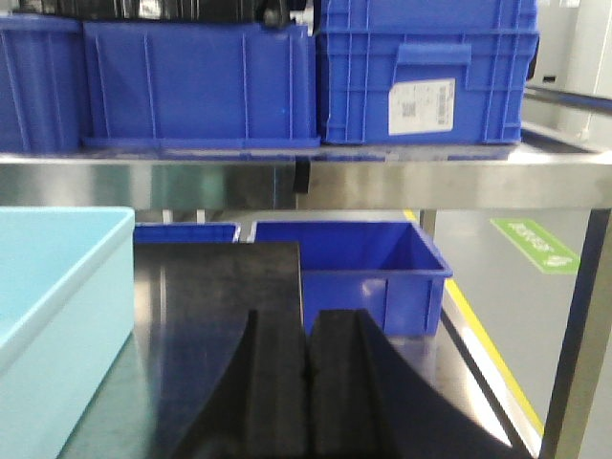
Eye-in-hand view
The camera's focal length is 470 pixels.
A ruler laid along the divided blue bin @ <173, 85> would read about 0.317 m.
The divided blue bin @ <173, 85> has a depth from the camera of 0.678 m.
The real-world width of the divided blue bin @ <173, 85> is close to 0.168 m.
